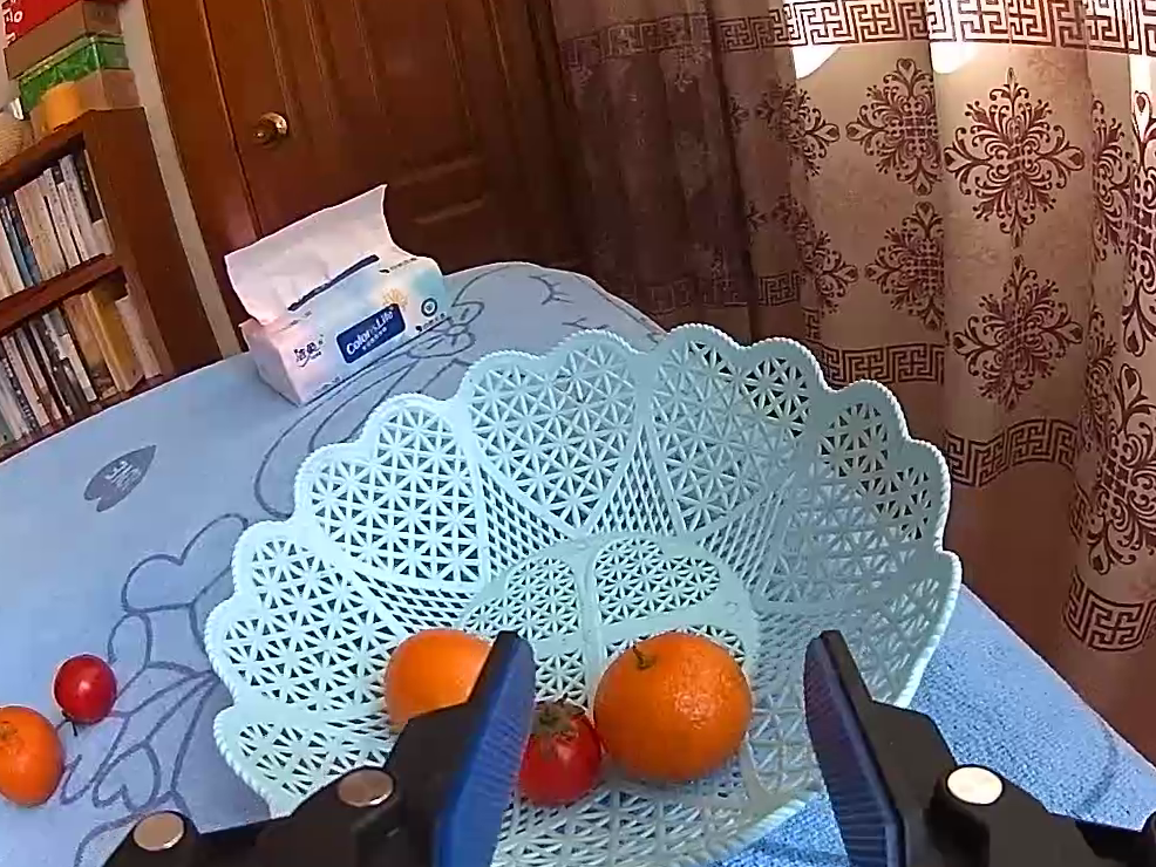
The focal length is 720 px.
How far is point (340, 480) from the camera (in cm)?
24.5
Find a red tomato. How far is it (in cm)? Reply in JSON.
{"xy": [563, 752], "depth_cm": 16.8}
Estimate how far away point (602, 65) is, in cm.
94.7
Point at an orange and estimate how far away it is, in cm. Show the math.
Position in the image: (673, 698)
Opposite edges: (602, 742), (742, 673)
Size in the image = √((742 − 602)² + (742 − 673)²) = 156 px
Physical size ≈ 3.9 cm
Depth = focal length × physical size ÷ size in the image = 720 × 3.9 ÷ 156 = 18.0 cm
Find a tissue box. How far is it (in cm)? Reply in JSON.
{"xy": [348, 318], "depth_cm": 41.7}
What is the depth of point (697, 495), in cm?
26.6
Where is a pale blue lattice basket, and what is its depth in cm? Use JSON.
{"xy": [602, 492], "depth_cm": 27.6}
